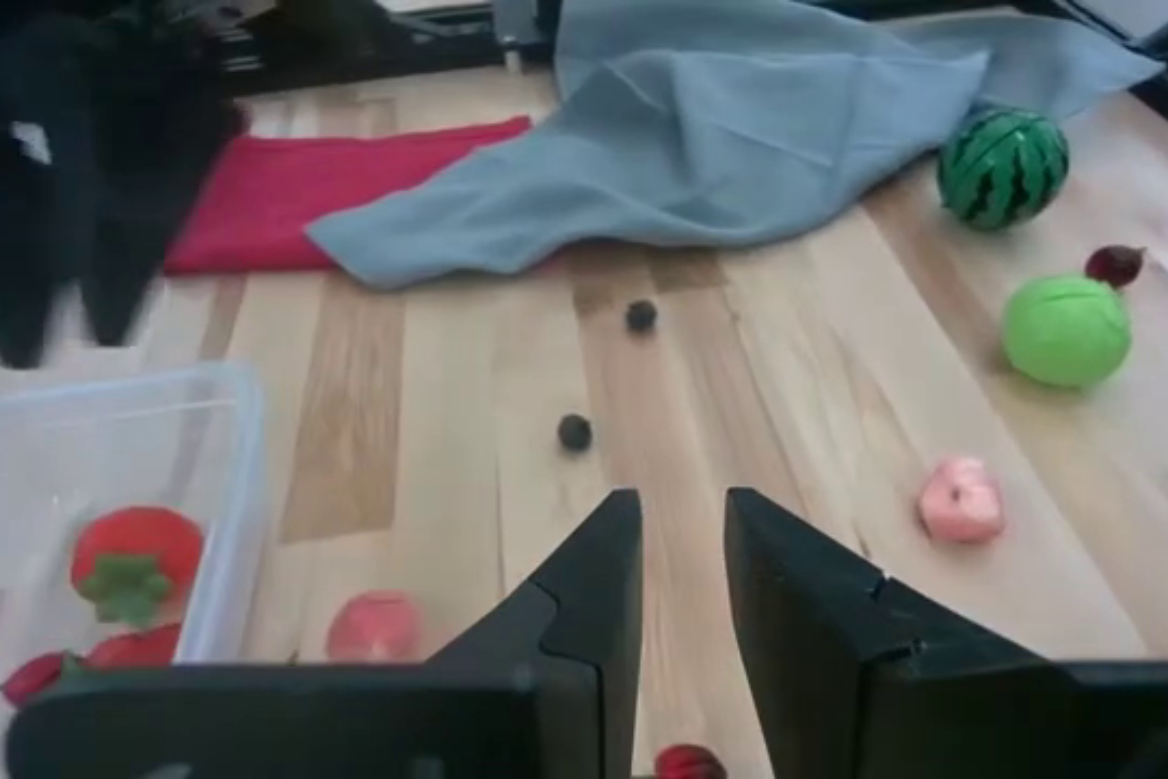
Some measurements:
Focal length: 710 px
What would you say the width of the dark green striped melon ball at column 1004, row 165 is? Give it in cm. 6.0
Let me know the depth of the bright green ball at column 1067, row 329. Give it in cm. 29.4
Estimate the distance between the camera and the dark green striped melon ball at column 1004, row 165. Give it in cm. 34.8
